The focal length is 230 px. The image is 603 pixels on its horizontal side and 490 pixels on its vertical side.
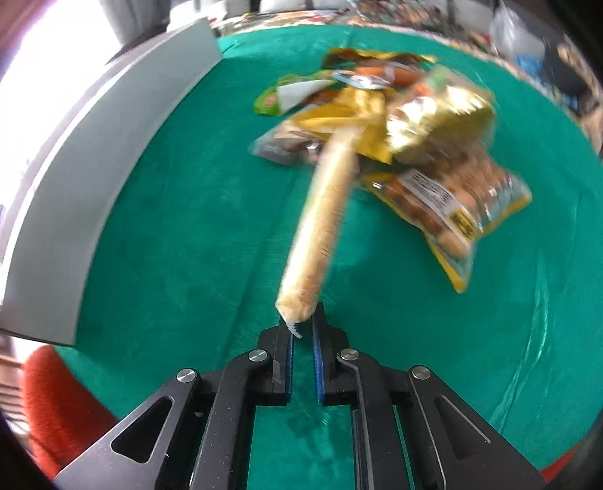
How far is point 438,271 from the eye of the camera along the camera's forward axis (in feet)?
0.466

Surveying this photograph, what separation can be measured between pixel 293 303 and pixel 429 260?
0.361 ft

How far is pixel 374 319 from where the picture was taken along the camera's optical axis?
0.138 m

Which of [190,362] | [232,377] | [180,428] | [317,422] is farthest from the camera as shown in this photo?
[190,362]

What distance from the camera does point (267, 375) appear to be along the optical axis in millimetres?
74

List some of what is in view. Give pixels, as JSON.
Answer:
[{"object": "red seat", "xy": [57, 396]}, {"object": "long pale snack stick", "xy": [324, 211]}, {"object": "green cloth", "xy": [189, 245]}]

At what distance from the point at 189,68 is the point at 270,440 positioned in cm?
40.4

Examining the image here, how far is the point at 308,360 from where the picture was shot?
5.22 inches

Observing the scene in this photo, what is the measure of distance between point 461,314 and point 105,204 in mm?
322

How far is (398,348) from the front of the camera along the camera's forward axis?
129 mm

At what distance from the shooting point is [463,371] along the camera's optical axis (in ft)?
0.375

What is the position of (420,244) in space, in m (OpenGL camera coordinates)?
(0.087, 0.005, -0.150)

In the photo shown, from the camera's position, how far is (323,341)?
0.286 feet

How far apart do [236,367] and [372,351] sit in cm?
9.3

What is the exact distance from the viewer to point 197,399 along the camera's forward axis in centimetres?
6.1

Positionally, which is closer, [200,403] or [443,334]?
[200,403]

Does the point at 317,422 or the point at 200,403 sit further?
the point at 317,422

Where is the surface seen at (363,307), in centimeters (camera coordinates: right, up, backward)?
(4.1, -3.6, -14.2)
